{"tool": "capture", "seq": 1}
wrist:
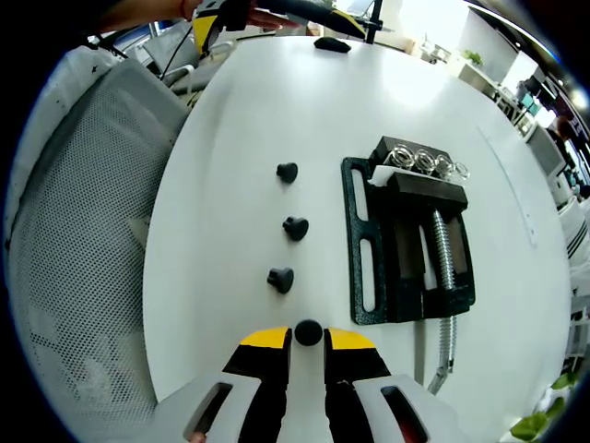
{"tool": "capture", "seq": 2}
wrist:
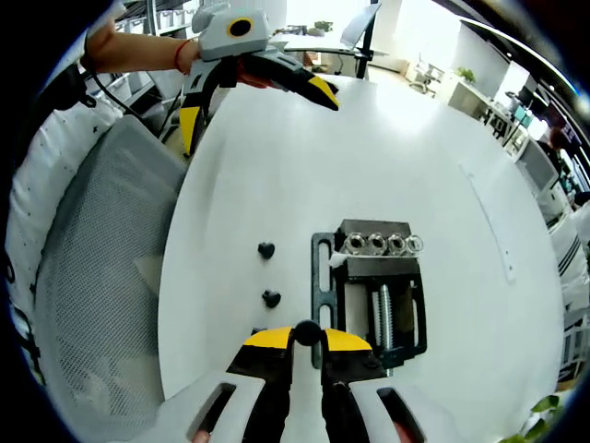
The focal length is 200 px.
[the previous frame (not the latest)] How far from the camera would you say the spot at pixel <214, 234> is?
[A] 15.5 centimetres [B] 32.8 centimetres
A

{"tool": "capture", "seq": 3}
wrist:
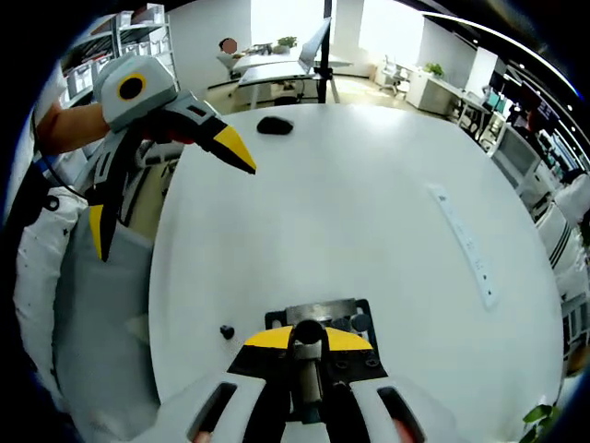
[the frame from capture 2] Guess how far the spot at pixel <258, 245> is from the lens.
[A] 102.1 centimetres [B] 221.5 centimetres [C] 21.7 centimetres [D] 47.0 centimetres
C

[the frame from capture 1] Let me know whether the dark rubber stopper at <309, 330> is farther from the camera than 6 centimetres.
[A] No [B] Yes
B

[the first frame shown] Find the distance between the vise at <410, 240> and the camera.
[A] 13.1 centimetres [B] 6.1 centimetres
A

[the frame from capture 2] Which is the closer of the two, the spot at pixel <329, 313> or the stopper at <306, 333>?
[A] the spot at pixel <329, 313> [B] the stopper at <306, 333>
B

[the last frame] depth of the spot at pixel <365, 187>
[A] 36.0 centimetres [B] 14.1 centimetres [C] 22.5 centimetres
A

